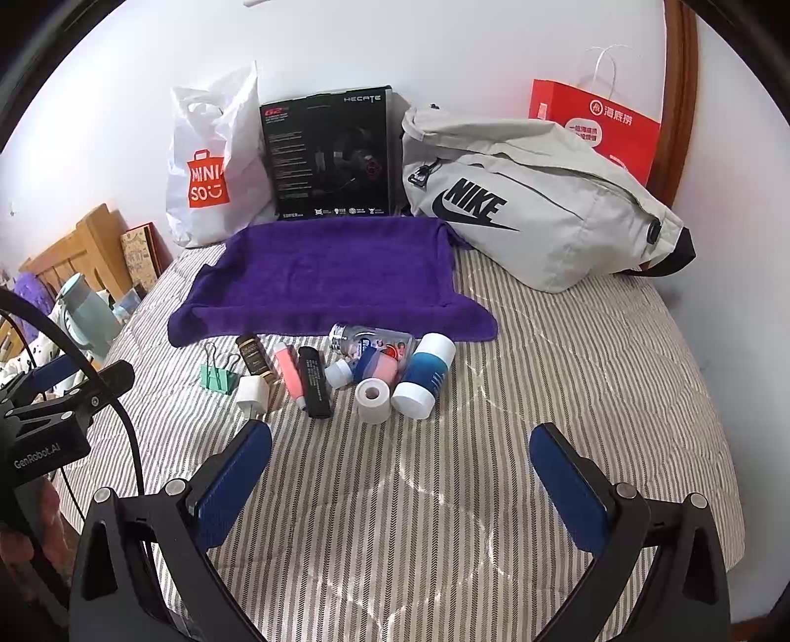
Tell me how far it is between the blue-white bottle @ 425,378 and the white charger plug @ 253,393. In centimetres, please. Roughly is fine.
Measured point to point, the blue-white bottle @ 425,378 and the white charger plug @ 253,393 are 16 cm apart.
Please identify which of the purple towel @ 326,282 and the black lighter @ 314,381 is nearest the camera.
From the camera's viewpoint, the closer of the purple towel @ 326,282 and the black lighter @ 314,381 is the black lighter.
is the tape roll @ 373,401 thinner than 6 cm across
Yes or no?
Yes
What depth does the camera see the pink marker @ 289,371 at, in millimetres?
The pink marker @ 289,371 appears at a camera distance of 286 mm.
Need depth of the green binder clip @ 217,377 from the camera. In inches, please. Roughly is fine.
The green binder clip @ 217,377 appears at a camera distance of 11 in.
